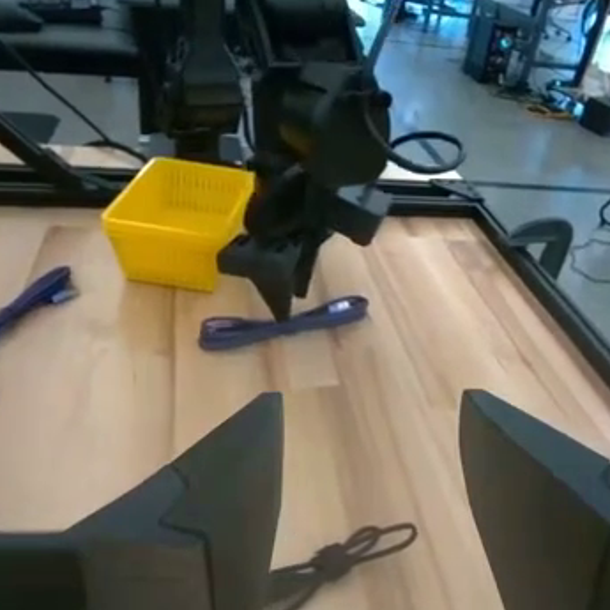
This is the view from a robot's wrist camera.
Input: fingertips to the yellow bin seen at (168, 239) under 98 centimetres? (yes/no)
Output: Yes
